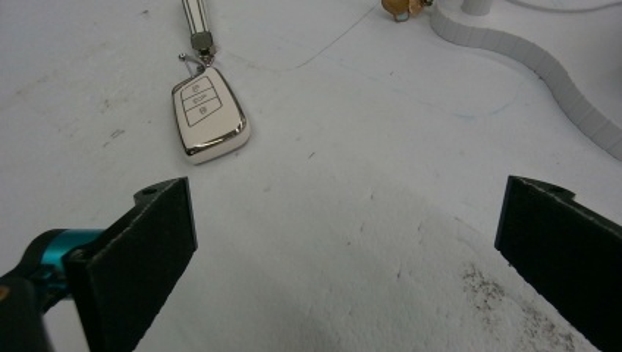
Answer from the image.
Does the key fob stretch wider than 2 inches? True or false? false
Please tell me the depth of the key fob as seen from the camera. Say it as you would aloud. seven inches
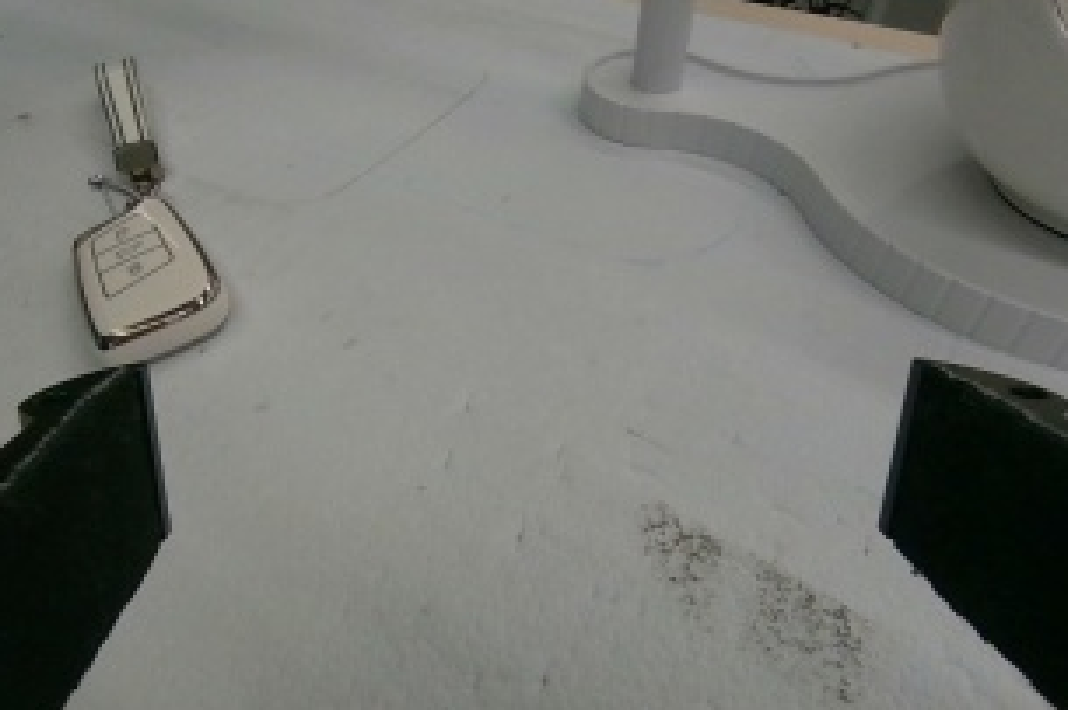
Please tell me the depth of the key fob as seen from the camera. Say it as you would aloud. nine inches
